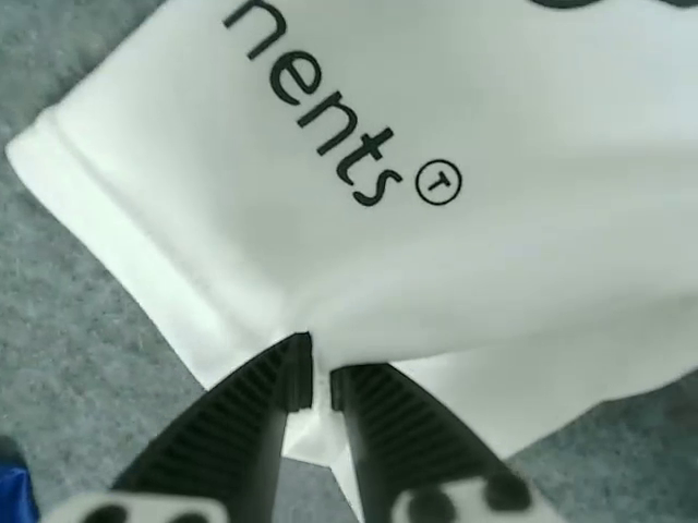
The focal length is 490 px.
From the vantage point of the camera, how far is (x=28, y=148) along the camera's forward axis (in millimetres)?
146

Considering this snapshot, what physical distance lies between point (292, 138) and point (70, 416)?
0.13 metres

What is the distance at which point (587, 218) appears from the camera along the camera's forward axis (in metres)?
0.12

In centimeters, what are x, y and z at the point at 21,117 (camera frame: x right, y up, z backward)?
(-9.5, 4.2, -14.9)

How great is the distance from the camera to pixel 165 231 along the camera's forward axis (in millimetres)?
134

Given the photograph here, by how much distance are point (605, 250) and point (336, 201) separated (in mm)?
67

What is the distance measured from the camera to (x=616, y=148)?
0.392 feet

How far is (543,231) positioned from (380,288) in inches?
1.69

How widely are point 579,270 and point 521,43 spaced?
0.06 m

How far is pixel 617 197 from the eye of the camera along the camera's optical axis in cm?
11.9

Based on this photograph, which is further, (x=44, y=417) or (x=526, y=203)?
(x=44, y=417)

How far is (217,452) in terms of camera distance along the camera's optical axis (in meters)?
0.09

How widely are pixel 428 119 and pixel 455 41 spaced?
0.02 m

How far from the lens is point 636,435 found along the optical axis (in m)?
0.15

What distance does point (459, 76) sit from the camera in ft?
0.42

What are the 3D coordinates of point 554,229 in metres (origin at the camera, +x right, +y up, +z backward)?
(0.053, 0.007, -0.122)

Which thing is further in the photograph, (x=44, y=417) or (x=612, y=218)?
(x=44, y=417)

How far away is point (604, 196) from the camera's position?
120mm

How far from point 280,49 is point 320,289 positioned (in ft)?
0.21

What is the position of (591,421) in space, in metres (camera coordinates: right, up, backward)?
(0.078, -0.050, -0.154)
